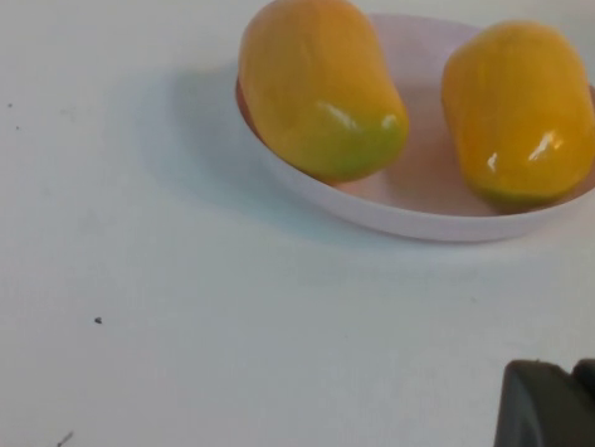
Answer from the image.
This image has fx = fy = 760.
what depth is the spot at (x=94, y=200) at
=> Estimated at 33.0 cm.
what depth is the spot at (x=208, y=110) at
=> Estimated at 39.5 cm.
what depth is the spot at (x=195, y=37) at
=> Estimated at 45.6 cm.
